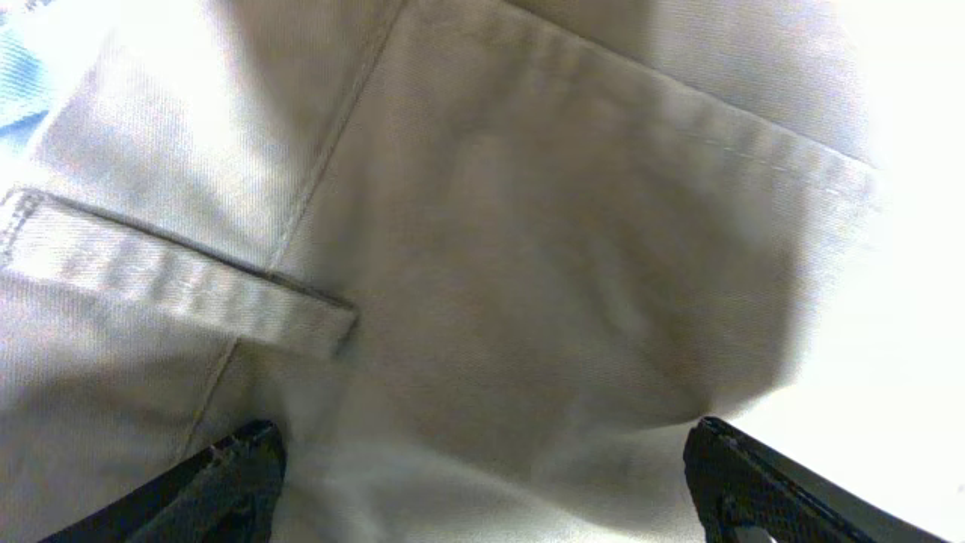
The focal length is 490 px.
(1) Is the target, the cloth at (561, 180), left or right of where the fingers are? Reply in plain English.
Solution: I'd say right.
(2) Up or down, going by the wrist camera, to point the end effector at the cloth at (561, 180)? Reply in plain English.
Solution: Should be up.
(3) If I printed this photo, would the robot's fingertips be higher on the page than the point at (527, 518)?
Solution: Yes.
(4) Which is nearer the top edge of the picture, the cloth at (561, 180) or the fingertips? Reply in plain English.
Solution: The cloth at (561, 180) is closer to the top edge than the fingertips.
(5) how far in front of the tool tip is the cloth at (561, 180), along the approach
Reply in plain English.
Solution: Around 2.6 cm forward.
